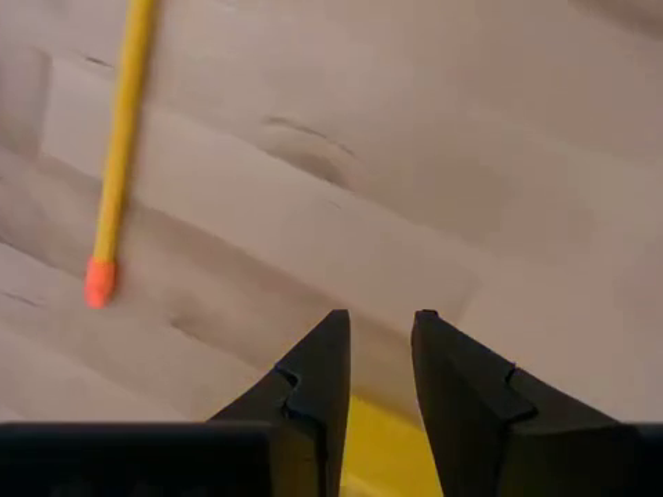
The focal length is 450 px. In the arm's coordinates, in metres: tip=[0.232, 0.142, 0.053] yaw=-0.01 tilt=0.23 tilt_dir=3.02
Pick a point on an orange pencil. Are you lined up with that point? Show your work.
Orange pencil: pixel (119, 145)
Where the gripper would land: (411, 246)
Error right in the picture ≈ -0.115 m
Error up in the picture ≈ 0.035 m
Picture right, in the arm's axes = (cos(yaw), sin(yaw)) = (cos(-0.01), sin(-0.01)) = (1.000, -0.010)
Picture up, in the arm's axes = (-sin(yaw), cos(yaw)) = (0.010, 1.000)
Move = error right × picture right + error up × picture up = -0.115 × (1.000, -0.010) + 0.035 × (0.010, 1.000) = (-0.115, 0.036) m
New position = tip + move = (0.232, 0.142) + (-0.115, 0.036) = (0.117, 0.178) m
Length of the move = √((-0.115)² + 0.036²) = 0.121 m
Lined up (within 0.02 m)? 0.121 ≥ 0.02, so no
